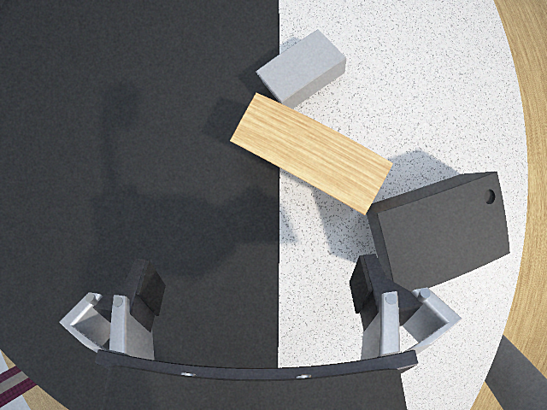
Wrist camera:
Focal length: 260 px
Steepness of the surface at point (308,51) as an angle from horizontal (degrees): 0
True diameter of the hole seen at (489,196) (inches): 0.4
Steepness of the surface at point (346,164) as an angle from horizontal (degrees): 0
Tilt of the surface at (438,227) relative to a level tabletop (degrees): 0
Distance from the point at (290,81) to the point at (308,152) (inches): 2.3
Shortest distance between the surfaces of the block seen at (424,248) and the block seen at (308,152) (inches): 0.2
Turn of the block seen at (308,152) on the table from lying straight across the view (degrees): 29
